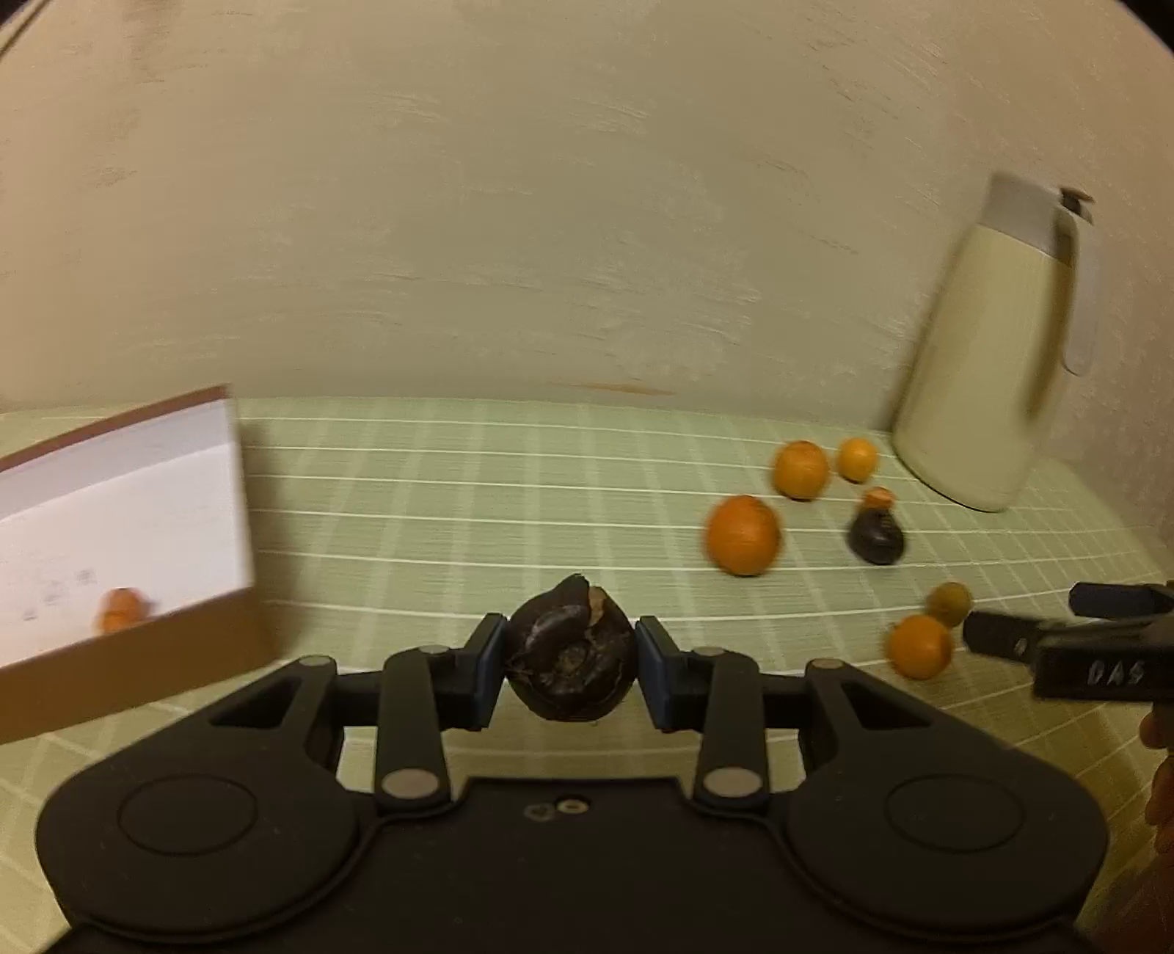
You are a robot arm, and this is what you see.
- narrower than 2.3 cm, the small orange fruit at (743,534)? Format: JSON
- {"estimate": false}
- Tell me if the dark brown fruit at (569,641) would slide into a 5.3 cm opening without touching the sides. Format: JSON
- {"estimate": true}
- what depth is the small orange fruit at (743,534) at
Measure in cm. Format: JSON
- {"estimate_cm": 25.7}
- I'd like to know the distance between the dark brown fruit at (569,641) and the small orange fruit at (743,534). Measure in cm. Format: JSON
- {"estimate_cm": 15.3}
